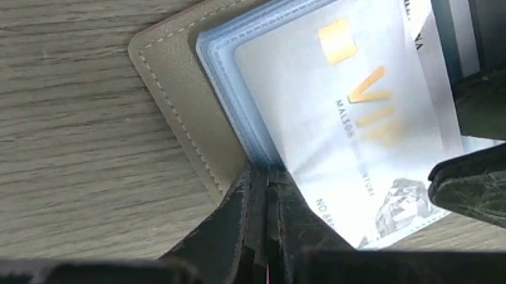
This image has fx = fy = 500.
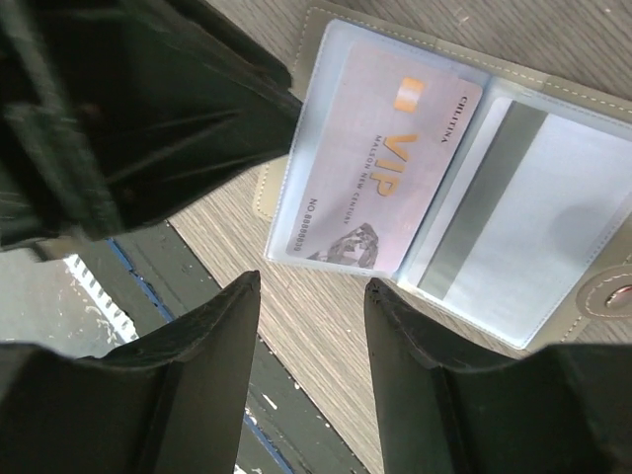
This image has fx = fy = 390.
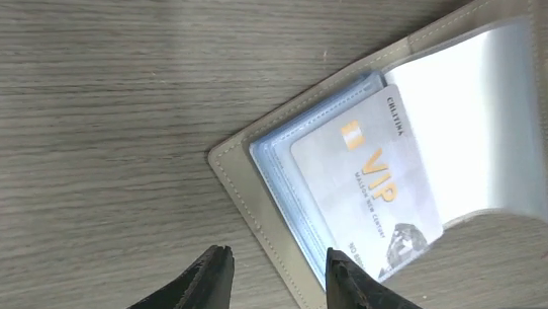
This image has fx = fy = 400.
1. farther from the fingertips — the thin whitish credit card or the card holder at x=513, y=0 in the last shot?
card holder
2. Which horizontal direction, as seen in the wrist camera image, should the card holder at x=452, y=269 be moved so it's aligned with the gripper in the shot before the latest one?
left
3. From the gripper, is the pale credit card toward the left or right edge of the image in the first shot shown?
right
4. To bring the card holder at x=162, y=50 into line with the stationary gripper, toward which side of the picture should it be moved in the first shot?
right
